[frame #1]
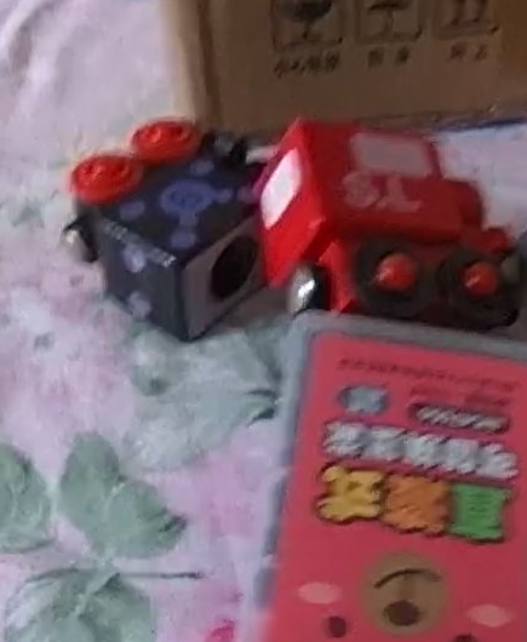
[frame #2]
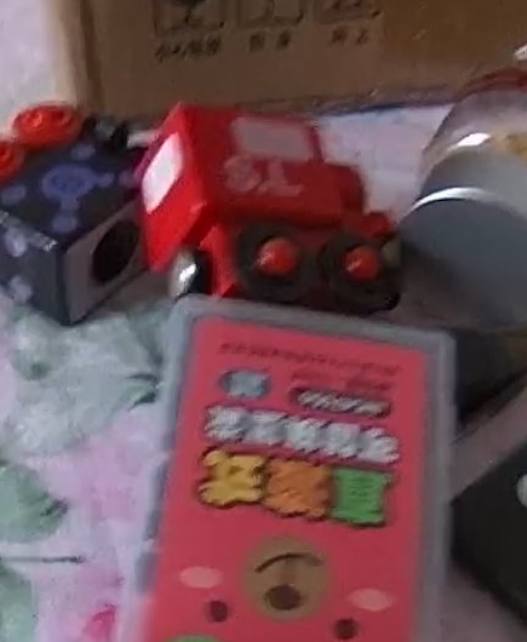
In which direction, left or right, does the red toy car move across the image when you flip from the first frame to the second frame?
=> left
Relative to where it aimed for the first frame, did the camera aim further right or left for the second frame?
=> right
